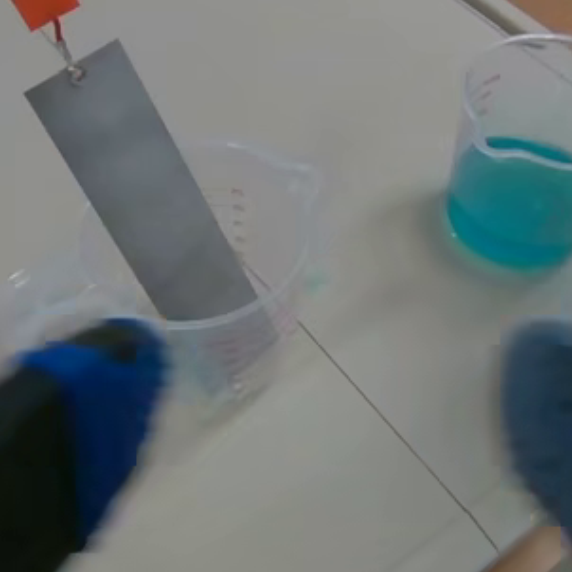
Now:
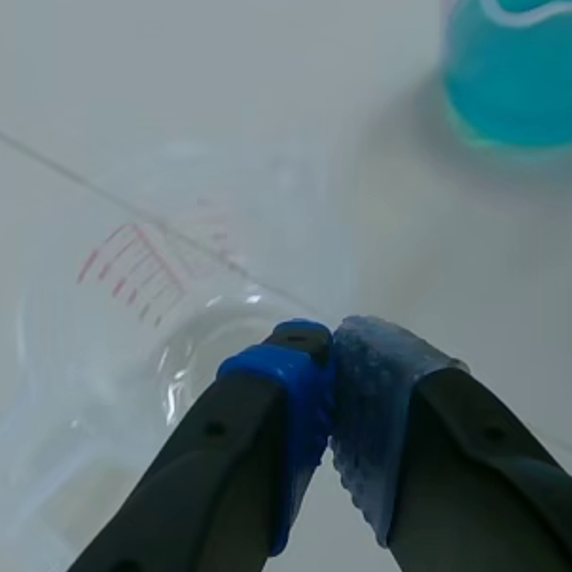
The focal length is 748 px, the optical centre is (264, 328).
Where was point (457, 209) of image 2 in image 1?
[422, 285]
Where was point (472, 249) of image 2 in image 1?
[422, 315]
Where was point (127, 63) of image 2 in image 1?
[227, 101]
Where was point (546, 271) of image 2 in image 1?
[468, 350]
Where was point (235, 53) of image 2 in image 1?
[308, 124]
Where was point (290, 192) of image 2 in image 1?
[307, 230]
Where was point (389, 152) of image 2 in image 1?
[390, 229]
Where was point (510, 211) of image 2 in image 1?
[460, 300]
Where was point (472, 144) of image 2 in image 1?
[452, 246]
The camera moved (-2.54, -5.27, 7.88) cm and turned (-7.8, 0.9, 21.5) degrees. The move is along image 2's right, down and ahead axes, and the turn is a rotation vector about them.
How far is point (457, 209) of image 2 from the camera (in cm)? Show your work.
Match in image 1: (422, 285)
Lens distortion: small
Corrected for the turn = (422, 285) rotated by (7.8, -0.9, -21.5) degrees = (367, 130)
Disparity in x = 367 - 457 = -90 px
Pixels from centre = 367 - 264 = 103 px
Depth = (focal length × move right - pixels from centre × move ahead) / disparity = (748 × (-2.54) - 103 × 7.88) / (-90) = (-1899.92 - 811.64) / (-90) = -2711.56 / (-90) = 30.1 cm
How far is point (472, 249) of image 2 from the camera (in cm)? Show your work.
Match in image 1: (422, 315)
Lens distortion: small
Corrected for the turn = (422, 315) rotated by (7.8, -0.9, -21.5) degrees = (378, 159)
Disparity in x = 378 - 472 = -94 px
Pixels from centre = 378 - 264 = 114 px
Depth = (focal length × move right - pixels from centre × move ahead) / disparity = (748 × (-2.54) - 114 × 7.88) / (-94) = (-1899.92 - 898.32) / (-94) = -2798.24 / (-94) = 29.8 cm
